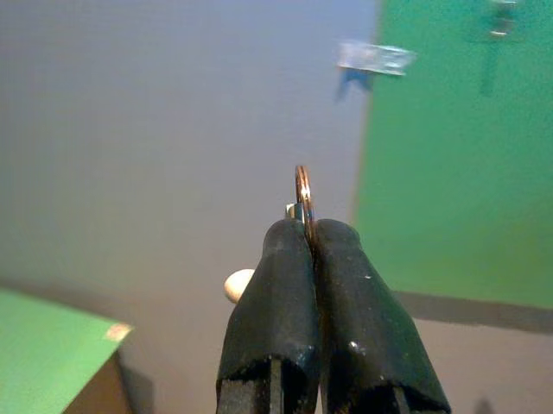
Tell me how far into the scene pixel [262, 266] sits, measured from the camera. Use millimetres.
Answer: 72 millimetres.
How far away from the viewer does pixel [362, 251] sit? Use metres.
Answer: 0.080 metres.
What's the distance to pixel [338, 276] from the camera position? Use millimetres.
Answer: 68 millimetres.
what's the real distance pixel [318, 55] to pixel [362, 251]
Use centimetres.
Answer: 29.6 centimetres.
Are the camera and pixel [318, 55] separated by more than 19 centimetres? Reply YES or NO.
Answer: YES.
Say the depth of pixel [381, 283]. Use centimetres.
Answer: 6.9 centimetres.
